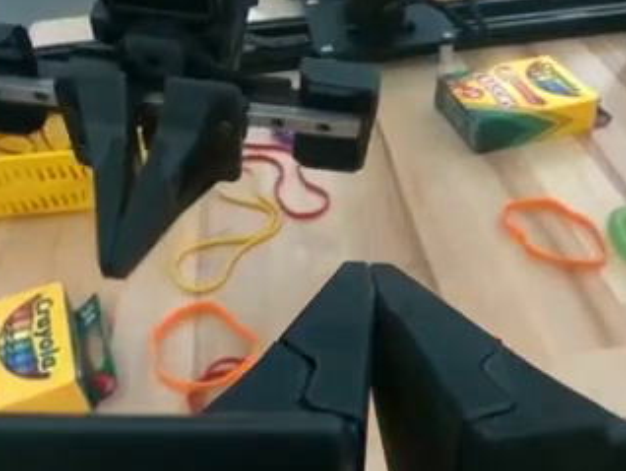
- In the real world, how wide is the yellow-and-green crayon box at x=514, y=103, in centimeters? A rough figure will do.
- I'd put it at 10 centimeters.
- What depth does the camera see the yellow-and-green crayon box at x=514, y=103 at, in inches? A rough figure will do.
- The yellow-and-green crayon box at x=514, y=103 sits about 18 inches away.
